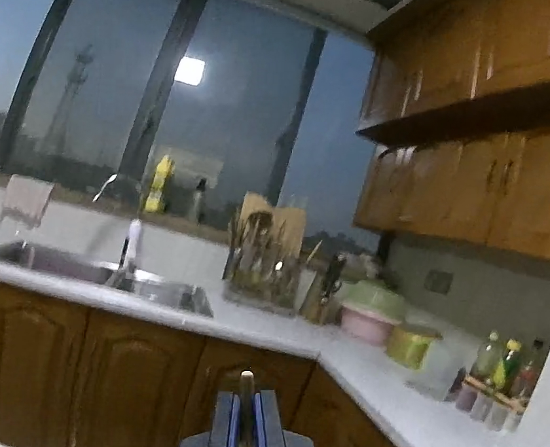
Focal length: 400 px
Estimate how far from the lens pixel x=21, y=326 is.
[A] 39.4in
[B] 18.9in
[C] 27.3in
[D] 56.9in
[A] 39.4in
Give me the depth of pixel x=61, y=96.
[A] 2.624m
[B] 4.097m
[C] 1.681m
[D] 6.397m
[C] 1.681m
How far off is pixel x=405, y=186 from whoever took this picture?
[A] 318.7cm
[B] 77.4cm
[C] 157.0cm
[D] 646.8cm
[C] 157.0cm
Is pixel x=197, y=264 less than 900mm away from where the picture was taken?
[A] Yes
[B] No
[B] No
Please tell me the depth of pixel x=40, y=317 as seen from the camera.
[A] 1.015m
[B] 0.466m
[A] 1.015m
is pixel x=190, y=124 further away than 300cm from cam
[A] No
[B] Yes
[A] No
